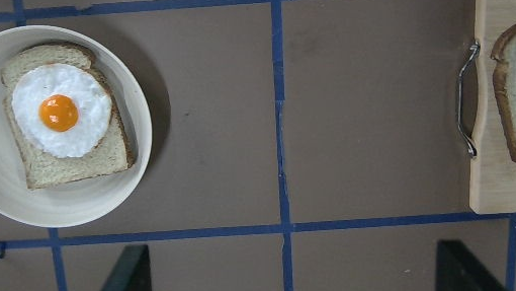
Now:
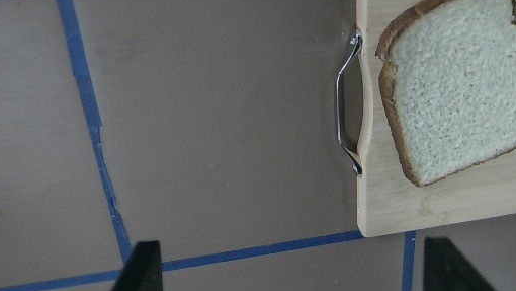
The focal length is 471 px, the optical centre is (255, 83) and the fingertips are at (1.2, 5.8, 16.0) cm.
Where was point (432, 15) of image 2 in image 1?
out of view
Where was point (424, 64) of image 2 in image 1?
out of view
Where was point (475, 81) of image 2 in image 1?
out of view
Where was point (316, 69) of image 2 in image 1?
[442, 69]
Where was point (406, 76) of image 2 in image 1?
[514, 72]
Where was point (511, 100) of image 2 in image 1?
out of view
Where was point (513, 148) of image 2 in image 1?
out of view
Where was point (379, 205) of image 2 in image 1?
[490, 184]
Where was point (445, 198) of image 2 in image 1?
out of view
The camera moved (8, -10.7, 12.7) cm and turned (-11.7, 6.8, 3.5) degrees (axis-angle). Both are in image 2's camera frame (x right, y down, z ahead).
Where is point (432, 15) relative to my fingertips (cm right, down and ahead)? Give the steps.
Same point in image 1: out of view, so can't triangulate
Depth: about 30.1 cm
Right of the camera = (x - centre x) * depth / focal length = (432 - 255) * 30.1 / 471 = 11.3 cm
Down from the camera = (y - centre y) * depth / focal length = (15 - 83) * 30.1 / 471 = -4.3 cm
Offset = (right, down, depth) - fingertips = (11.3, -4.3, 30.1) - (1.2, 5.8, 16.0) = (10.1, -10.1, 14.1) cm
If I closed now, would that point be between the fingertips? no
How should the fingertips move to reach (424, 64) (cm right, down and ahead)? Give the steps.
Same point in image 1: out of view, so can't triangulate
Depth: about 31.6 cm
Right of the camera = (x - centre x) * depth / focal length = (424 - 255) * 31.6 / 471 = 11.3 cm
Down from the camera = (y - centre y) * depth / focal length = (64 - 83) * 31.6 / 471 = -1.3 cm
Offset = (right, down, depth) - fingertips = (11.3, -1.3, 31.6) - (1.2, 5.8, 16.0) = (10.1, -7.1, 15.6) cm
If I closed now, would that point be between the fingertips? no
